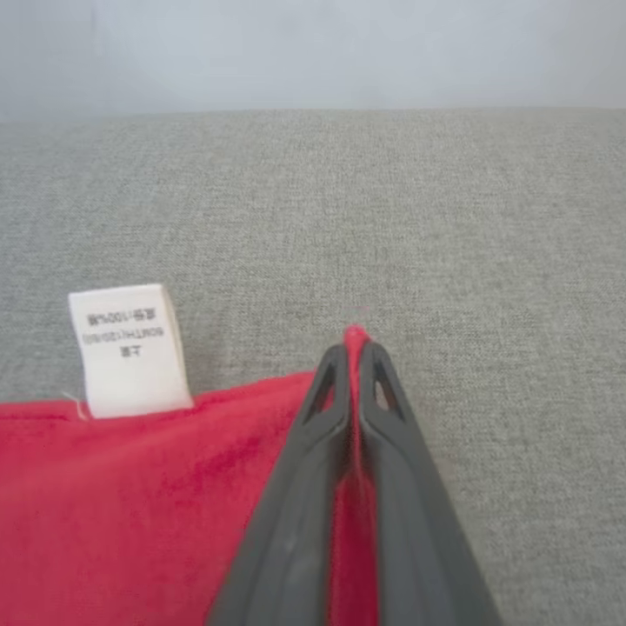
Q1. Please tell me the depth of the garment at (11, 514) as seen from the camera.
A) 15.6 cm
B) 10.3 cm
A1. B) 10.3 cm

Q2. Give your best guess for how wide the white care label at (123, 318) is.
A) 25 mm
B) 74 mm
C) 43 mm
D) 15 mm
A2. A) 25 mm

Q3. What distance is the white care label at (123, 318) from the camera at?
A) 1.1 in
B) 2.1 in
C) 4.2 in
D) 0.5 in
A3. C) 4.2 in

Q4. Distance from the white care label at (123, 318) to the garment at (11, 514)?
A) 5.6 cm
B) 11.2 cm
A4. A) 5.6 cm

